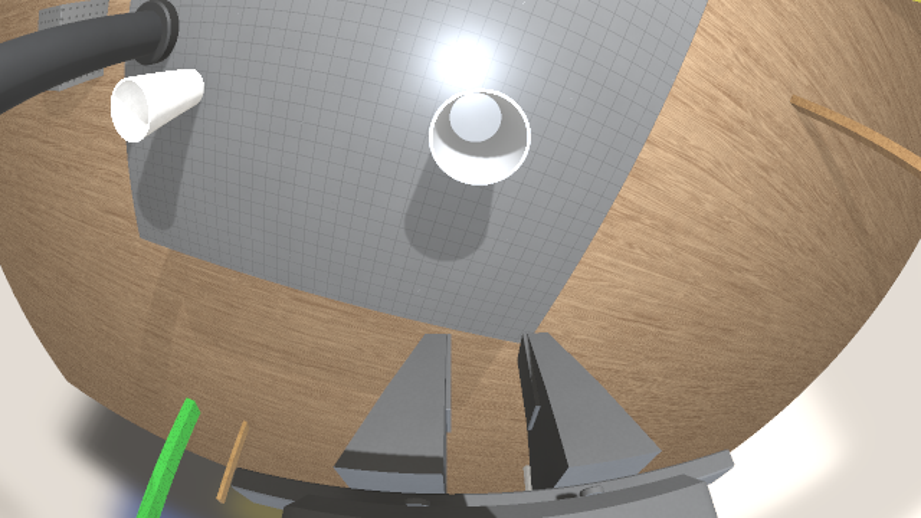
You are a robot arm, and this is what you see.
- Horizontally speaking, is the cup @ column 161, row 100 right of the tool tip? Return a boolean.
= false
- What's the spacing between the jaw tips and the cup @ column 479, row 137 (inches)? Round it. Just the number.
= 13
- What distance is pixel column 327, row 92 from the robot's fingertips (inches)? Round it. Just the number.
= 14
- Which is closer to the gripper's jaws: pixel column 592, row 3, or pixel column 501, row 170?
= pixel column 501, row 170
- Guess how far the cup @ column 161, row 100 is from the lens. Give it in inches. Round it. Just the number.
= 10
